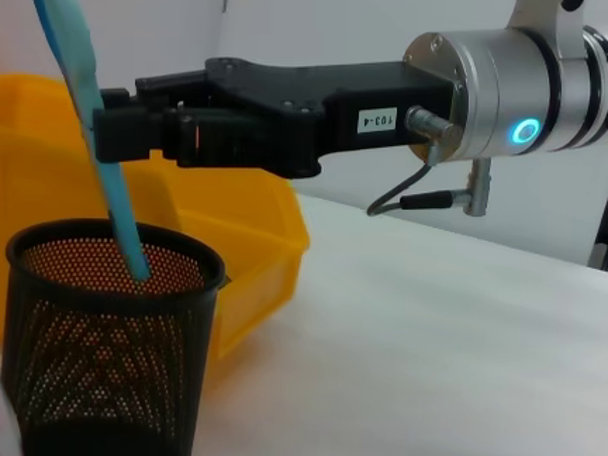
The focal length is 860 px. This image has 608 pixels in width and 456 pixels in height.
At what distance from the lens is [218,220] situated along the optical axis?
0.534m

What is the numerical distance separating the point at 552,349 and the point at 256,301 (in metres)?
0.234

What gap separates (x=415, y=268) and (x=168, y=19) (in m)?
0.304

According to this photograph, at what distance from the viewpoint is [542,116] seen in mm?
344

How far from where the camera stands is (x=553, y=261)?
0.784 metres

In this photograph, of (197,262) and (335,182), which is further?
(335,182)

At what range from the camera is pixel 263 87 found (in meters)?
0.319

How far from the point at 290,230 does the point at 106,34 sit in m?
0.251

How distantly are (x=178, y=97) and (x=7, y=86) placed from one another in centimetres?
27.3

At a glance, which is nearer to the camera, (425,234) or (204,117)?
(204,117)

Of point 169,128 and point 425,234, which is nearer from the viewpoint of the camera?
point 169,128

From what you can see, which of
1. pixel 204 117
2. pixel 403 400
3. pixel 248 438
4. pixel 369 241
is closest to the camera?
pixel 204 117

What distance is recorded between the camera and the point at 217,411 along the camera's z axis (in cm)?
43.8

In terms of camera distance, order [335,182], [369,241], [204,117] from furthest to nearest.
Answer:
[335,182], [369,241], [204,117]

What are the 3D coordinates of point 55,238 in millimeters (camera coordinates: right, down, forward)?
(-102, 4, 354)

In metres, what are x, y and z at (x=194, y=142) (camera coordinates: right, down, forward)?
(-0.039, -0.030, 0.307)

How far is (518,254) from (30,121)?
446 millimetres

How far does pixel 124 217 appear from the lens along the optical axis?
34.2 cm

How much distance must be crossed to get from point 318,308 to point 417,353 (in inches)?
3.14

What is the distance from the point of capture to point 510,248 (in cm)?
80.2

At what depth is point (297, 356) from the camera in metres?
0.512

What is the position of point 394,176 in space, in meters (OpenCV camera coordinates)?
(0.090, -0.051, 0.845)

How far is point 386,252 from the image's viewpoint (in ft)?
2.393
